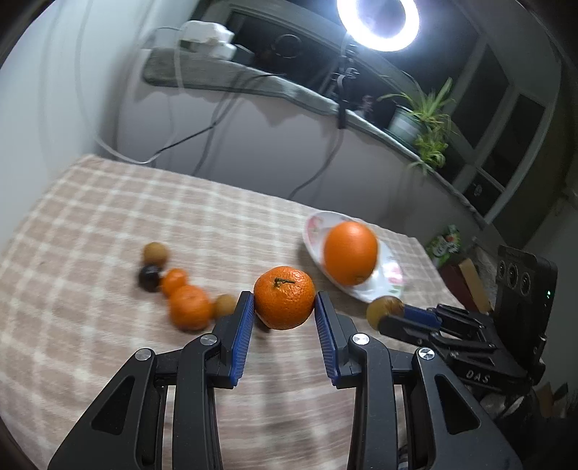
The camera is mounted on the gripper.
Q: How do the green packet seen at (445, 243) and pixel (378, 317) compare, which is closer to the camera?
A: pixel (378, 317)
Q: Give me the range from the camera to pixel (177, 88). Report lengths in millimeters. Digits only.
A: 336
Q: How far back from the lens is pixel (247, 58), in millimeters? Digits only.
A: 362
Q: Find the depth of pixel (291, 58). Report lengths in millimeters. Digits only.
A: 833
